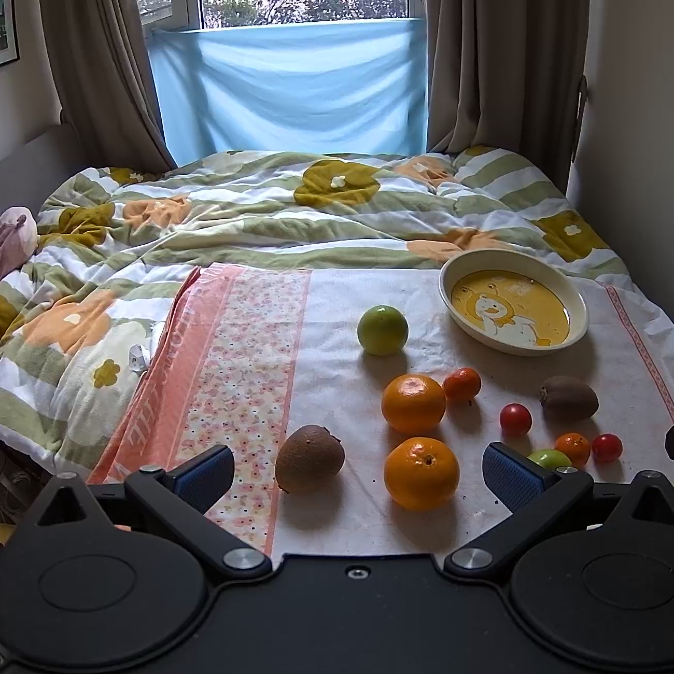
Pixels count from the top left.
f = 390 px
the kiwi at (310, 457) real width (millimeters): 62
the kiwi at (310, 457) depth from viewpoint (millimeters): 304
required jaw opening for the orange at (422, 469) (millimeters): 60
